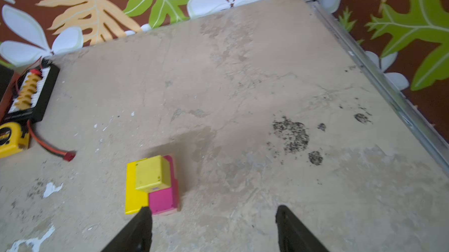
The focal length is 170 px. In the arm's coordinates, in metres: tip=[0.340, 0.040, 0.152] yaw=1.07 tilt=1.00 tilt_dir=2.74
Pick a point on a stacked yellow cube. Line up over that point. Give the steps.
Stacked yellow cube: at (151, 174)
Spot straight below the gripper: (228, 221)
Offset right in the image ~ -0.076 m
Offset up in the image ~ 0.041 m
Image right, in the arm's axes = (cos(yaw), sin(yaw)) = (cos(1.07), sin(1.07)) = (0.480, 0.877)
Image up, in the arm's axes = (-sin(yaw), cos(yaw)) = (-0.877, 0.480)
Move = offset right * image right + offset up * image up = -0.076 * (0.480, 0.877) + 0.041 * (-0.877, 0.480) = (-0.072, -0.047) m
New position = tip + move = (0.340, 0.040) + (-0.072, -0.047) = (0.268, -0.007) m
Length of the move = sqrt((-0.072)**2 + (-0.047)**2) = 0.086 m
Lined up already (within 0.02 m)? 0.086 >= 0.02, so no
